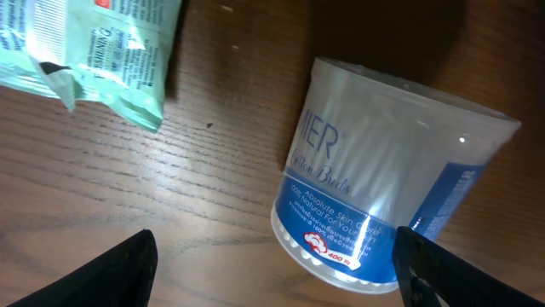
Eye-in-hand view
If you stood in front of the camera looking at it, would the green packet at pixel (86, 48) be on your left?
no
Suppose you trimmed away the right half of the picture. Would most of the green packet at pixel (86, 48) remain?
yes
